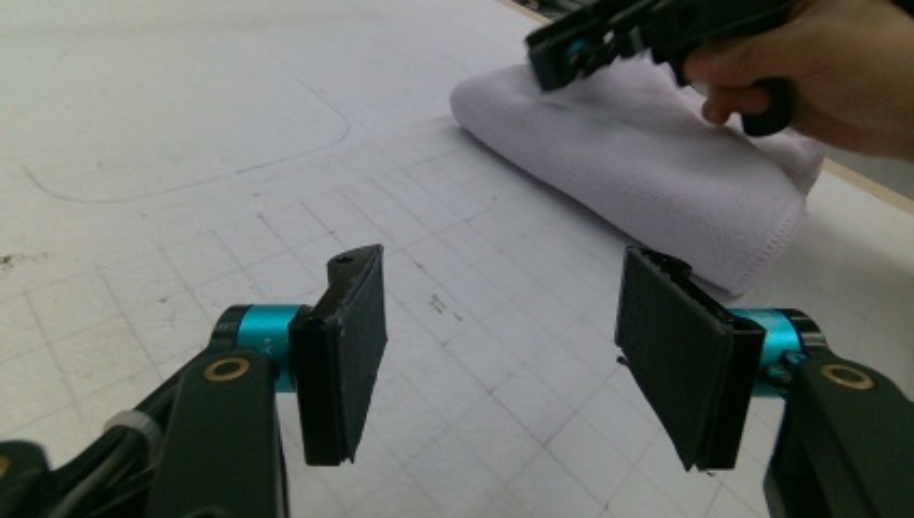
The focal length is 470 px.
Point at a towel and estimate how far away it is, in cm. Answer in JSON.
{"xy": [649, 162], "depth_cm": 23.3}
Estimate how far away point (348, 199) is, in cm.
21.9
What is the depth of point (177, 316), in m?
0.155
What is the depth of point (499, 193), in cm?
25.2
